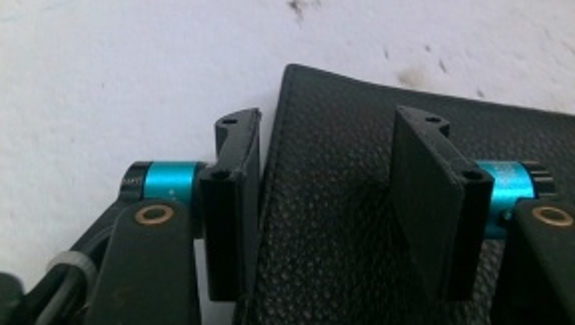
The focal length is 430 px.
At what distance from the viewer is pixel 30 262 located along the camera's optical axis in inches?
4.16

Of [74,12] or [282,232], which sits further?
[74,12]

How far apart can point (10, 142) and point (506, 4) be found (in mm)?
188

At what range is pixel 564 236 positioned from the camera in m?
0.063

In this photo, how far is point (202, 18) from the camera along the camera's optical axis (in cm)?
15.3

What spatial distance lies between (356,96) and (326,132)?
0.020 metres

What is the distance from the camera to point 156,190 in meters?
0.080

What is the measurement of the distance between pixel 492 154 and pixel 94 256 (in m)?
0.104

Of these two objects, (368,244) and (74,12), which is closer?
(368,244)

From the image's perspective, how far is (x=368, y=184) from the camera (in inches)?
4.28

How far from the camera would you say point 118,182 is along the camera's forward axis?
11.8 centimetres

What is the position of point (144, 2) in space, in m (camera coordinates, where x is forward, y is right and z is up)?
(0.154, -0.052, 0.058)

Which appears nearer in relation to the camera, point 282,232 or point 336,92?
point 282,232

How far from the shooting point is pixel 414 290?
96mm

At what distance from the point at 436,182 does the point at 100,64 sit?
11.0cm

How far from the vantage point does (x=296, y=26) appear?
15.6 cm

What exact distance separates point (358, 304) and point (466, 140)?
0.060 metres

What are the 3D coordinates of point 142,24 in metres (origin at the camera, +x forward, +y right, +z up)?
(0.149, -0.050, 0.048)

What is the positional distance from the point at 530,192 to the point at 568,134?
0.227 ft

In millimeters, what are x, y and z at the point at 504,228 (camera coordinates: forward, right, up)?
(80, 40, -12)

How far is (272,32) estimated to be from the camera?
15.3 cm

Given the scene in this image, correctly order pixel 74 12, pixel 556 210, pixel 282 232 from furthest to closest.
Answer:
1. pixel 74 12
2. pixel 282 232
3. pixel 556 210

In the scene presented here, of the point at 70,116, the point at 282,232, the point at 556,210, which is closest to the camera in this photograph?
the point at 556,210
